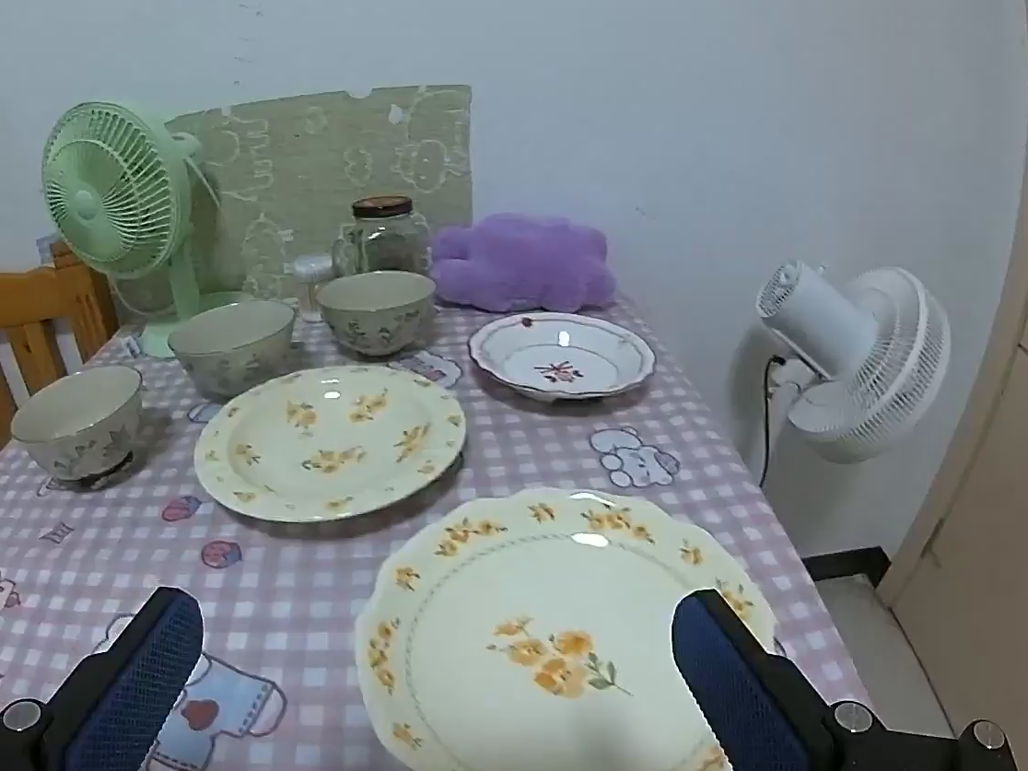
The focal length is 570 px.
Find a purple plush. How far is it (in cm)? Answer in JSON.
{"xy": [509, 260], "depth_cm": 65.9}
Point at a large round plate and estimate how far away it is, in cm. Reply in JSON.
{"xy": [325, 443], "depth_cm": 45.8}
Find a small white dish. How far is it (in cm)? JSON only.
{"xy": [550, 356], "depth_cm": 57.3}
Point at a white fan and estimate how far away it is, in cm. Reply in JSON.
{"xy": [872, 347], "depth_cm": 56.6}
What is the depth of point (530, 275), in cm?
65.8
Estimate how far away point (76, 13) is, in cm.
51.9
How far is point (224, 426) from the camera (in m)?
0.44
